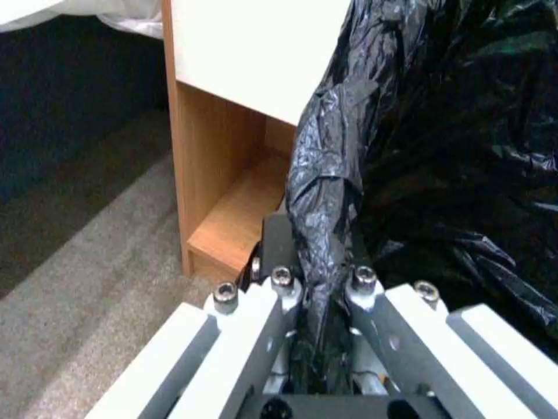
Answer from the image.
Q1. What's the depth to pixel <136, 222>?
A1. 59.9 centimetres

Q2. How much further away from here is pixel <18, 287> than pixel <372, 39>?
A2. 36.6 centimetres

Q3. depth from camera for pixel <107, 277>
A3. 51.1 centimetres

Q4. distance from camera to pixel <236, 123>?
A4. 53.1 centimetres

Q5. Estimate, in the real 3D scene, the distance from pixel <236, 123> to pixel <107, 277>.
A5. 31.5 centimetres

